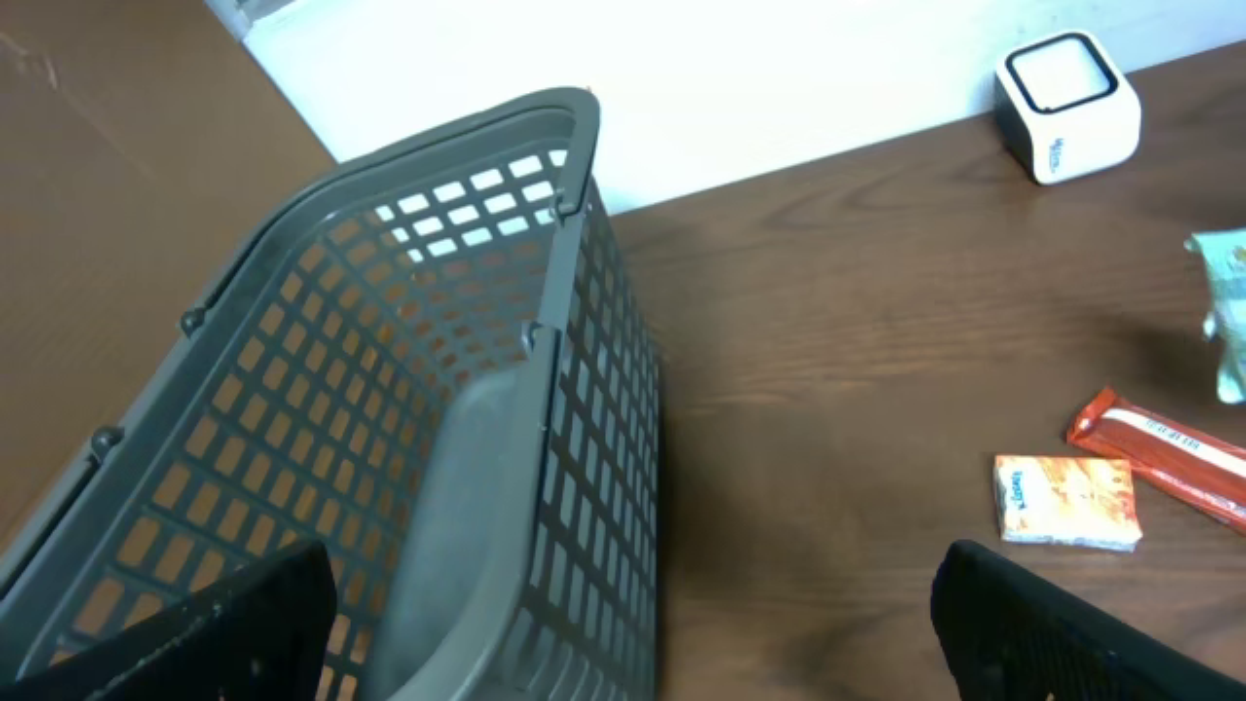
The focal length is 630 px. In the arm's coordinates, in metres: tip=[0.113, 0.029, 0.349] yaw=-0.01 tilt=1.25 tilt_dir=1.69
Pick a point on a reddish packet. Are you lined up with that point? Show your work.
Reddish packet: at (1182, 460)
Spot straight below the gripper: below the image
Gap right in the image ≈ 0.239 m
Gap up in the image ≈ 0.179 m
Image right, in the arm's axes = (cos(yaw), sin(yaw)) = (cos(-0.01), sin(-0.01)) = (1.000, -0.010)
Image up, in the arm's axes = (-sin(yaw), cos(yaw)) = (0.010, 1.000)
Move = gap right × image right + gap up × image up = 0.239 × (1.000, -0.010) + 0.179 × (0.010, 1.000) = (0.241, 0.177) m
New position = tip + move = (0.113, 0.029) + (0.241, 0.177) = (0.354, 0.206) m
Distance to move = √(0.241² + 0.177²) = 0.299 m
Lined up (within 0.02 m)? 0.299 ≥ 0.02, so no
